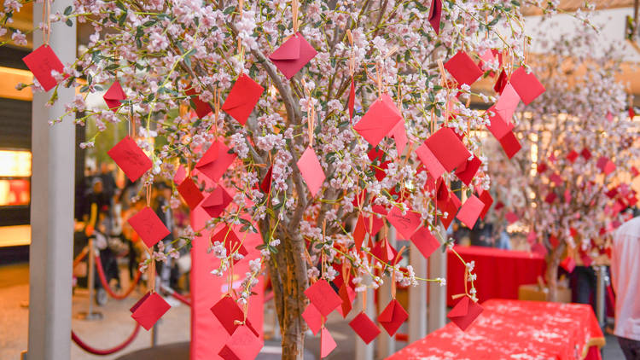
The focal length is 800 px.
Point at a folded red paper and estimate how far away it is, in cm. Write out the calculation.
Position in the image: (130, 158)
Opposite edges: (117, 143), (143, 173)
Size in the image = sqrt((143 - 117)^2 + (173 - 143)^2) = 40 px
Physical size: about 9.9 cm
Depth = focal length * physical size / size in the image = 800 * 9.9 / 40 = 198.0 cm
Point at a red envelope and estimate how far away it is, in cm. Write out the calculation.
Position in the image: (378, 120)
Opposite edges: (364, 139), (392, 100)
Size in the image = sqrt((392 - 364)^2 + (139 - 100)^2) = 48 px
Physical size: about 11.9 cm
Depth = focal length * physical size / size in the image = 800 * 11.9 / 48 = 198.3 cm
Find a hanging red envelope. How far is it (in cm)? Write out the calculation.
Position in the image: (242, 98)
Opposite edges: (233, 118), (251, 78)
Size in the image = sqrt((251 - 233)^2 + (118 - 78)^2) = 44 px
Physical size: about 10.3 cm
Depth = focal length * physical size / size in the image = 800 * 10.3 / 44 = 187.3 cm
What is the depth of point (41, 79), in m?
2.048
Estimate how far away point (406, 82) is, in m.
2.326
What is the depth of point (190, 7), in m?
1.843
